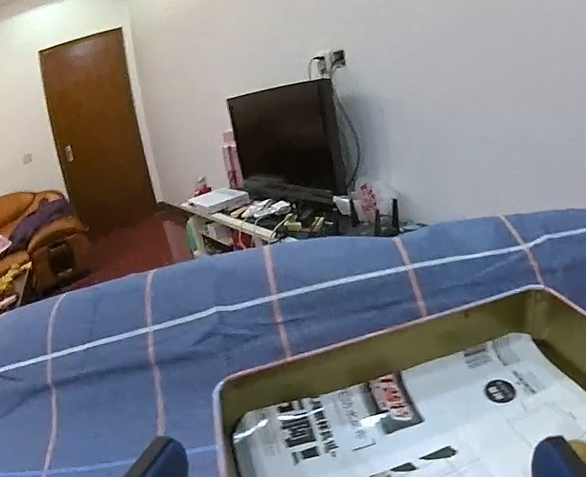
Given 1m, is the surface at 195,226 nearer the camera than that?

no

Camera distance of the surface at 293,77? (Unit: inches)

72.0in

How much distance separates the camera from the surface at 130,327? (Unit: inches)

10.7in

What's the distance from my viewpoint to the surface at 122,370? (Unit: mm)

259mm

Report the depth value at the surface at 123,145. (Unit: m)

4.055m

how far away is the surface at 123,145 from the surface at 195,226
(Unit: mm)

2211mm

